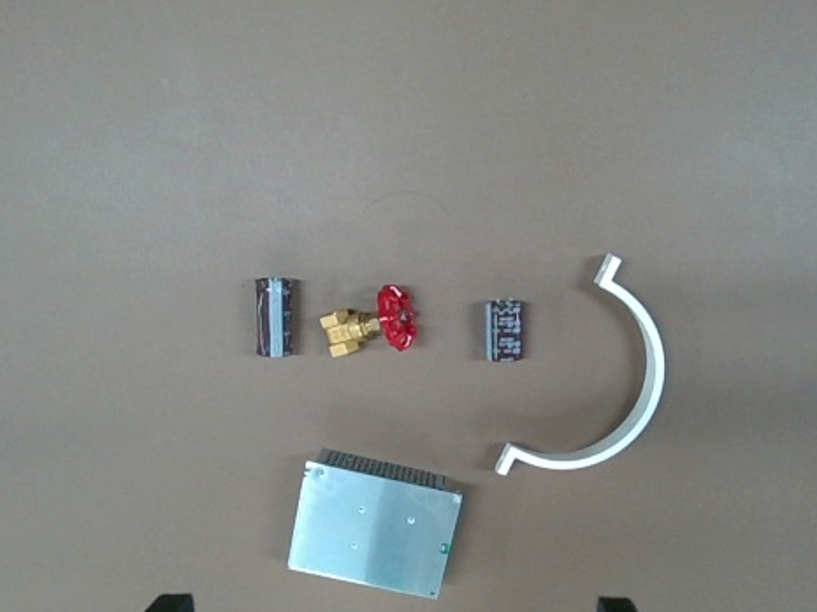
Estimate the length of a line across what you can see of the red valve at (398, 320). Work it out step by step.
True size ≈ 5.1 cm
Edges: (386, 285), (407, 347)
Size in the image = √((407 − 386)² + (347 − 285)²) = 65 px
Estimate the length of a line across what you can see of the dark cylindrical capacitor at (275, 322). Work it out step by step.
True size ≈ 6.2 cm
Edges: (275, 276), (275, 356)
Size in the image = 356 − 276 = 80 px
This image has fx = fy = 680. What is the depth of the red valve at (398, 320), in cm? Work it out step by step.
Distance from the camera = focal length × true size ÷ size in the image = 680 × 5.1 ÷ 65 = 53.4 cm
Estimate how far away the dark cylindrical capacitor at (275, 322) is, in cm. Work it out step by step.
Distance from the camera = focal length × true size ÷ size in the image = 680 × 6.2 ÷ 80 = 52.7 cm
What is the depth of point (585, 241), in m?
0.547
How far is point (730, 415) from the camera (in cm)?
57.6
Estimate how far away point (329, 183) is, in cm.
54.1
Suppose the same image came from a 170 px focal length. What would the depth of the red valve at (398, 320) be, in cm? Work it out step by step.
Distance from the camera = focal length × true size ÷ size in the image = 170 × 5.1 ÷ 65 = 13.3 cm
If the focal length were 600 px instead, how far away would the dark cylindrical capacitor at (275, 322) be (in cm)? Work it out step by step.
Distance from the camera = focal length × true size ÷ size in the image = 600 × 6.2 ÷ 80 = 46.5 cm
